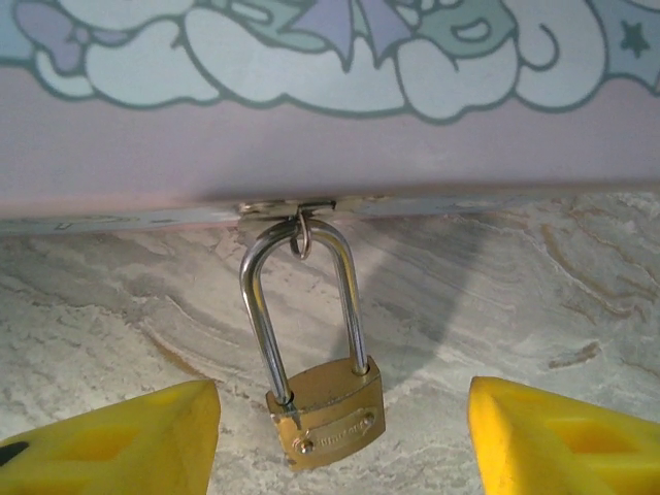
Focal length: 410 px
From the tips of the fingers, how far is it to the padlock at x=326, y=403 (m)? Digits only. 0.009
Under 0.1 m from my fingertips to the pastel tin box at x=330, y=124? yes
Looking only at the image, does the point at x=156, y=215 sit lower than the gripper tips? no
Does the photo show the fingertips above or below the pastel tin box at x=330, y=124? below
